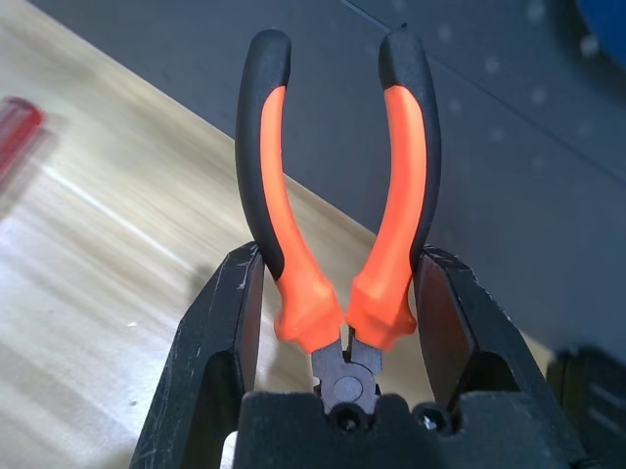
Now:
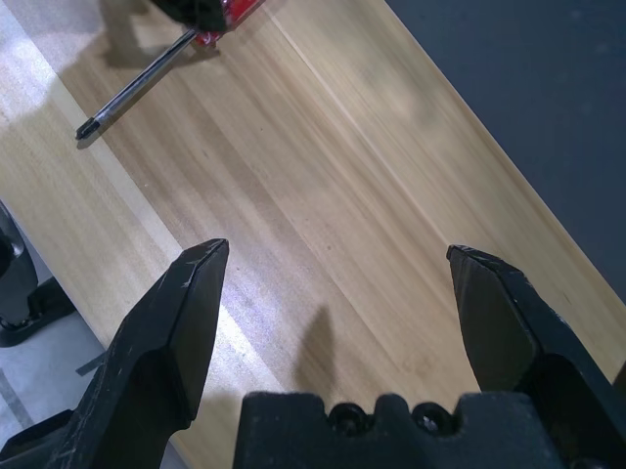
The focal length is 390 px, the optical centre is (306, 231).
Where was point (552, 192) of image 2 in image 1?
hidden
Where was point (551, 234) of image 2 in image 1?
hidden
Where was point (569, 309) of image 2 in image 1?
hidden
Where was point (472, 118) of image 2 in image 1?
[311, 204]
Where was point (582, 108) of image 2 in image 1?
hidden
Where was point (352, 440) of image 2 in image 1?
on the gripper
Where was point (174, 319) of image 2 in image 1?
on the gripper
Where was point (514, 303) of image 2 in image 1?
on the gripper
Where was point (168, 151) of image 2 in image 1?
out of view
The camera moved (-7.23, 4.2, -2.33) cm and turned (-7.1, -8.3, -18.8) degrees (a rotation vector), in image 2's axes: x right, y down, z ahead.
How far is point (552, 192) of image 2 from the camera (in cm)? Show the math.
In image 1: hidden, so can't triangulate
Depth by eye ≈ 28.0 cm
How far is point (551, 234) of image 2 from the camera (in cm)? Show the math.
In image 1: hidden, so can't triangulate
Depth by eye ≈ 27.8 cm
